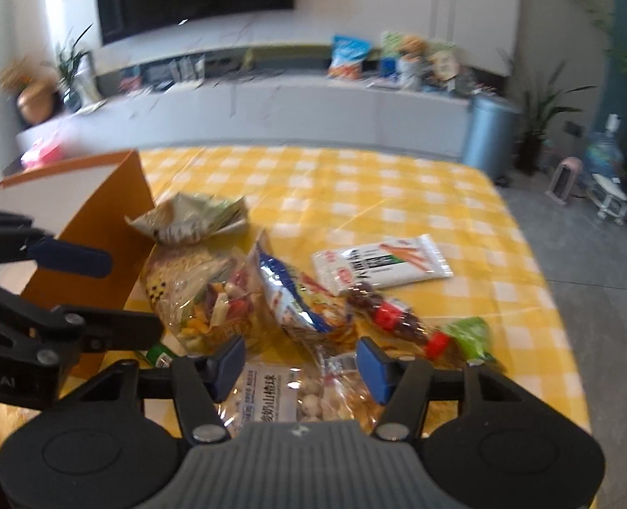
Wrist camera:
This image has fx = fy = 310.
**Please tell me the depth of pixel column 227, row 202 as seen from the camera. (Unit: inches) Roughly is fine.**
11 in

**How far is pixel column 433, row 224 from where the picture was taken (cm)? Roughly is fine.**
35 cm

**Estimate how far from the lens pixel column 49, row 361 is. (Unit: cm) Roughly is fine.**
7 cm

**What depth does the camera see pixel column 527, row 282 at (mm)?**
286 mm

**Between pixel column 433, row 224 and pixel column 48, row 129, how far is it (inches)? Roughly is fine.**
95 in

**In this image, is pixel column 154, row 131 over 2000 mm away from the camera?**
no

